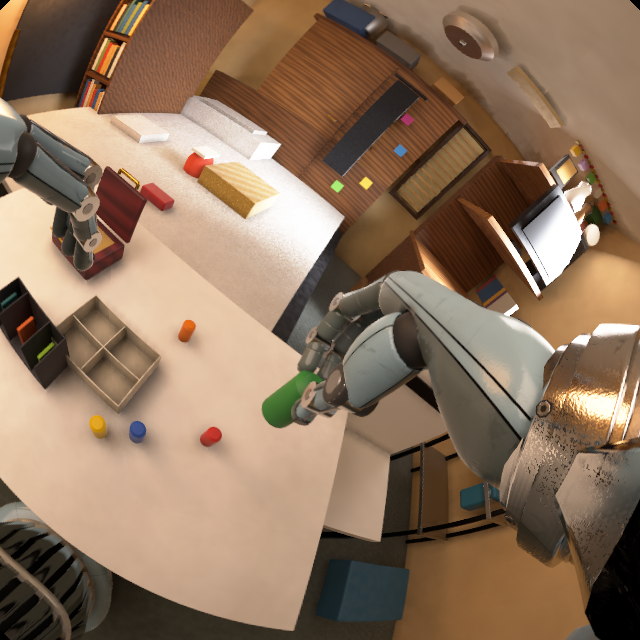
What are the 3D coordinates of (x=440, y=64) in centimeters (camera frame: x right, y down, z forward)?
(125.3, -265.7, 167.7)

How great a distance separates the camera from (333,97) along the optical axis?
80.67 inches

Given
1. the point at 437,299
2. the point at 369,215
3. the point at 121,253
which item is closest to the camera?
the point at 437,299

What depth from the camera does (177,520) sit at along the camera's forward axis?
12.86 inches

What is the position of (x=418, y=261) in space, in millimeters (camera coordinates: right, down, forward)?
(772, -458, 1975)

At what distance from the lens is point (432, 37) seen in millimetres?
1276

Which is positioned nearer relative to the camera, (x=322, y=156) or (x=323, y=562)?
(x=323, y=562)

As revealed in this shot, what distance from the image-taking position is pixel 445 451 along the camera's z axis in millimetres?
1720

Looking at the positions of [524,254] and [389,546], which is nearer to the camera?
[389,546]

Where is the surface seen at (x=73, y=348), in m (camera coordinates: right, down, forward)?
(-0.476, 0.055, 0.362)

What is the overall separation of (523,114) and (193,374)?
2.900m

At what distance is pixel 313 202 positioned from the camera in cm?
236.7

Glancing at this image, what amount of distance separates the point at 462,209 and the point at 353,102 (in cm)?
153.0

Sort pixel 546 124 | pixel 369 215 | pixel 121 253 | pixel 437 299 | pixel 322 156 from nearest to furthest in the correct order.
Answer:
1. pixel 437 299
2. pixel 121 253
3. pixel 546 124
4. pixel 322 156
5. pixel 369 215

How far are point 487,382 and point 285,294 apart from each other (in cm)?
122.3

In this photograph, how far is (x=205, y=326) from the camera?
622mm

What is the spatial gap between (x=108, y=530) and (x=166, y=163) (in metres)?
1.737

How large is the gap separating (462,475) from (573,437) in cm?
199.3

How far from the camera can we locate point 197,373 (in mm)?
537

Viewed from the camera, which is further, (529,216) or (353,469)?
(529,216)

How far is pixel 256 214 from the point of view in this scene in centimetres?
153.9

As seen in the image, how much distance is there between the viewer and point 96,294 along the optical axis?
45.5 cm

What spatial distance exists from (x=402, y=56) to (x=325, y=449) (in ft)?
9.938
